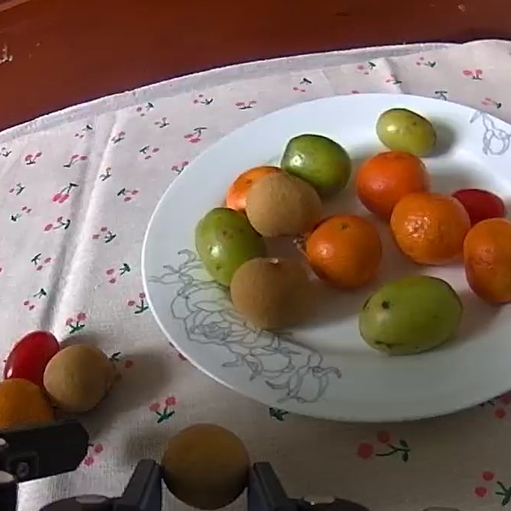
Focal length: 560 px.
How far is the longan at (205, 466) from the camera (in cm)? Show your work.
Real size ≈ 2.2 cm
Opposite edges: (197, 509), (213, 424)
Size in the image = √((213 - 197)² + (509 - 424)²) = 86 px
Distance from the camera = focal length · real size / size in the image = 560 · 2.2 / 86 = 14.3 cm
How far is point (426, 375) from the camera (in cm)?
18.3
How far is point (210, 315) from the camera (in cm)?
22.6
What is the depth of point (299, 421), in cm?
19.9
